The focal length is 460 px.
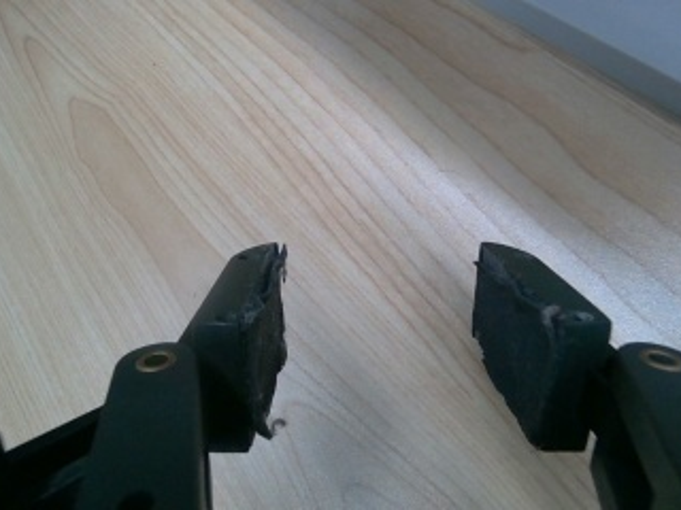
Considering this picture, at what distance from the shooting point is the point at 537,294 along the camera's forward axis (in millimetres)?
77

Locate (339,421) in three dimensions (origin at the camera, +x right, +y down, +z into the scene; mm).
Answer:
(0, 50, 138)

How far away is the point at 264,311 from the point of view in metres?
0.08

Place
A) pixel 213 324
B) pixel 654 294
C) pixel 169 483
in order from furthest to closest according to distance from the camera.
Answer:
pixel 654 294 > pixel 213 324 > pixel 169 483

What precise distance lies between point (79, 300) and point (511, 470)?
167mm

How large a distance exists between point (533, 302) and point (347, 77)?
115 mm

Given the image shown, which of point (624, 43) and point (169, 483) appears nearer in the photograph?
point (169, 483)

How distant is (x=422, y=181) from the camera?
0.14 meters

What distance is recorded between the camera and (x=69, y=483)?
0.204 ft

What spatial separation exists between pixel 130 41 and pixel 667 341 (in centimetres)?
23.1

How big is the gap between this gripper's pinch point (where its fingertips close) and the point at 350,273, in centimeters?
3.4

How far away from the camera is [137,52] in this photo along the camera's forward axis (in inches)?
8.03

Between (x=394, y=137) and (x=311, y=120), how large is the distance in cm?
3.2

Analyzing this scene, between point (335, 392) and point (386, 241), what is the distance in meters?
0.05

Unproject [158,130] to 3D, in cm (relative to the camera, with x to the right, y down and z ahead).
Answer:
(-7.4, -5.1, 18.9)

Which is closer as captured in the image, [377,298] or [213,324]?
[213,324]

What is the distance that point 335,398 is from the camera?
139 millimetres

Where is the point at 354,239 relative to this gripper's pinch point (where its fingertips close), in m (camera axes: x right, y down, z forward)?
(-0.005, -0.012, 0.036)

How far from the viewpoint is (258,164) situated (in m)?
0.17

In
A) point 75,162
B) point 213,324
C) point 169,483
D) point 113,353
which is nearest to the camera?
point 169,483

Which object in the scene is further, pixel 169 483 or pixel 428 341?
pixel 428 341

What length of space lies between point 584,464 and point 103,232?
18.4 centimetres

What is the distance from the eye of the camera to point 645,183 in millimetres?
121

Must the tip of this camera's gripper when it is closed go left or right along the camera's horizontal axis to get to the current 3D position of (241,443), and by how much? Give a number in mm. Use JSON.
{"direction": "left", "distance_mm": 26}

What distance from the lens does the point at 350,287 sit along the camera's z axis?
145 millimetres

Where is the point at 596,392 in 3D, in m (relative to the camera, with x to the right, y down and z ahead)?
(0.039, 0.021, 0.071)

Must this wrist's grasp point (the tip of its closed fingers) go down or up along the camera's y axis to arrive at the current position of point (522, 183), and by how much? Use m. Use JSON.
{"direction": "up", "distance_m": 0.027}
